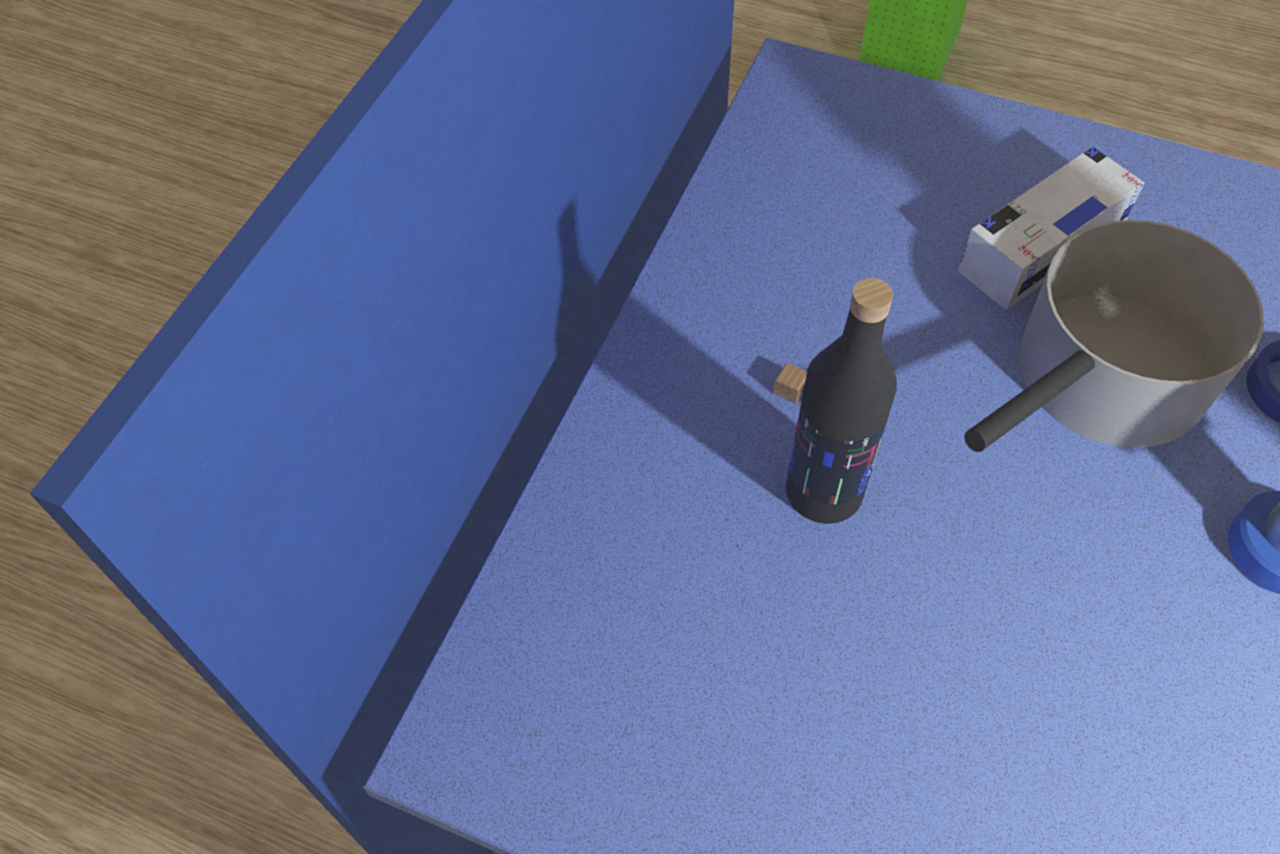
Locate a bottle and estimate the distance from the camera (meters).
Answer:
(843,412), 0.947 meters

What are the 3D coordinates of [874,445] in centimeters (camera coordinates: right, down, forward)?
(20.4, 1.6, 100.2)

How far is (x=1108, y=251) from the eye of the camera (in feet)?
3.90

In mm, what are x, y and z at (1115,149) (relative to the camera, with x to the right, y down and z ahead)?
(563, -329, 1368)

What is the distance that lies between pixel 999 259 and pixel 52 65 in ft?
7.97

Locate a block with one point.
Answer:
(790, 383)

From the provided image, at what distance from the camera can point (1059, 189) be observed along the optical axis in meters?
1.24

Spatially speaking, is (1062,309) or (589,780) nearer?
(589,780)

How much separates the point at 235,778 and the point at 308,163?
4.558ft

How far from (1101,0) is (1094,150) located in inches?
71.10

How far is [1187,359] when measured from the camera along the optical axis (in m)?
1.20

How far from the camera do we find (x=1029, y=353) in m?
1.17

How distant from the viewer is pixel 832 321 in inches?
48.65

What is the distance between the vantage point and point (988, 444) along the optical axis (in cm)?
99.1

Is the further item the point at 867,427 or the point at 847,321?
the point at 867,427

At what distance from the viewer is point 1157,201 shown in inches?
52.05

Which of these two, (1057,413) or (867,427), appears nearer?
(867,427)

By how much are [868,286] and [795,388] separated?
0.959 feet

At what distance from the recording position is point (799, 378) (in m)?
1.17
